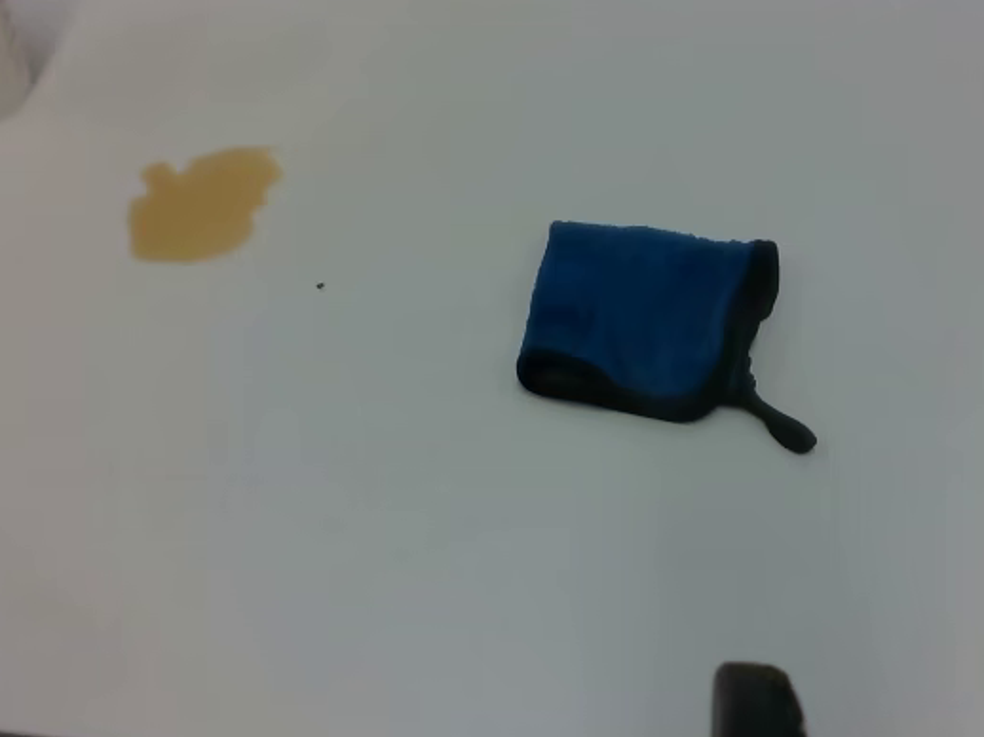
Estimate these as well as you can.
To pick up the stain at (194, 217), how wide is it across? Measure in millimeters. It measures about 70 mm.
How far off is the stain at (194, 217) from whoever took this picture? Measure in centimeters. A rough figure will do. It's about 61 cm away.
